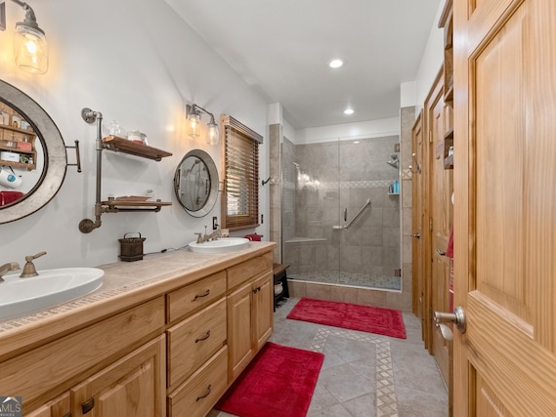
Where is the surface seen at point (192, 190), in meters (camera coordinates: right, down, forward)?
(-0.69, -0.14, 2.13)

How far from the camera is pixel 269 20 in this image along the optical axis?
202 centimetres

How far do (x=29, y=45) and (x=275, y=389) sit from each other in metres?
2.23

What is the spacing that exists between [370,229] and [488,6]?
3812 millimetres

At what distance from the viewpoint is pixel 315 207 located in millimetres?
4428

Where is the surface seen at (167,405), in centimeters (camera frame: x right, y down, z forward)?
(-49, 87, 118)

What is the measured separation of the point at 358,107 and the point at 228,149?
214 cm

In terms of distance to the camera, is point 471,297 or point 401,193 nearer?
point 471,297

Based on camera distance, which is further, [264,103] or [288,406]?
[264,103]

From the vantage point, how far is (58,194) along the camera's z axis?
1248 mm

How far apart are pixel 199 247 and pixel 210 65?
1.63 metres

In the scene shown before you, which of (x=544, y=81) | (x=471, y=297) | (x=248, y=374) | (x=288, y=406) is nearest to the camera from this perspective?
(x=544, y=81)

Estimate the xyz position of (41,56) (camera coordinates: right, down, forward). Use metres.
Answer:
(-1.01, -0.65, 1.13)

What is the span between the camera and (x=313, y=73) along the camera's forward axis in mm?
2812

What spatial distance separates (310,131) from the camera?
180 inches

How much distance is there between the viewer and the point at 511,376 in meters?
0.52

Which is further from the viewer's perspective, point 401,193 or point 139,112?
point 401,193

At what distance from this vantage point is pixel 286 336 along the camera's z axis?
253 centimetres

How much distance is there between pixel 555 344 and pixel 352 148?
4.14 metres

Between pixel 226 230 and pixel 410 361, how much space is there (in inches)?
72.4

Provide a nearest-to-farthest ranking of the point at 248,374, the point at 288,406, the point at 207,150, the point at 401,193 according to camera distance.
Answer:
1. the point at 288,406
2. the point at 248,374
3. the point at 207,150
4. the point at 401,193

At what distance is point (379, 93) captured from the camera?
3.29 meters

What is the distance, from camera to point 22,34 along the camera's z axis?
108 centimetres
